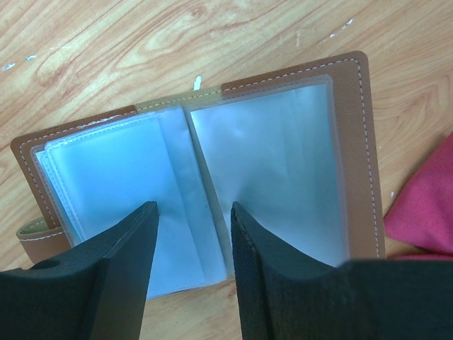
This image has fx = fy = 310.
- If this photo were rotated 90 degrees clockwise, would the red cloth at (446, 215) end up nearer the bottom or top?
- Bottom
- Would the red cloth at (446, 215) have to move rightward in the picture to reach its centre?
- No
